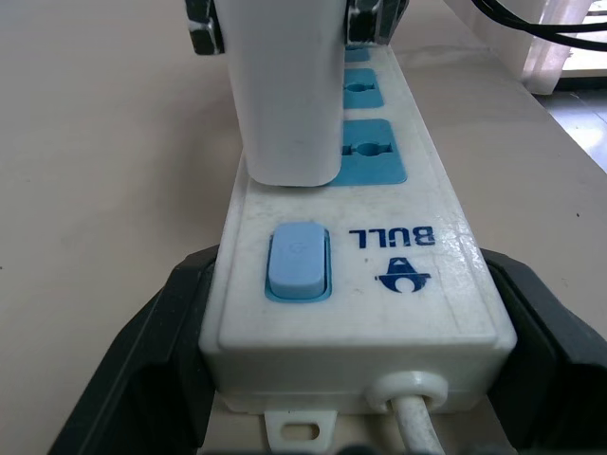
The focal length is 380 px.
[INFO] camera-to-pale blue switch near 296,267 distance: 7.2 cm
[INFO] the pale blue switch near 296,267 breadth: 1.1 cm
